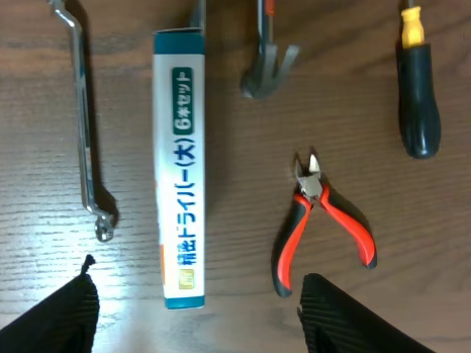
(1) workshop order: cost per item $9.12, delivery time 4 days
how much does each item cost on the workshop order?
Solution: each item costs $9.12.
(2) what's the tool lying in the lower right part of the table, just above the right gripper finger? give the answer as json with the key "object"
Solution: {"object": "pliers"}
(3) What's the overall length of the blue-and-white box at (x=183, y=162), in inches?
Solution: 5.1 inches
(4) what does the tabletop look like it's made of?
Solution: dark brown wood
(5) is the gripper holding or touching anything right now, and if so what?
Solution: nothing, it's empty
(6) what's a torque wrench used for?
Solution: it's used to tighten a bolt or nut to a specific torque.
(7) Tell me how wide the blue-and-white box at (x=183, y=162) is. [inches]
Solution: 0.9 inches
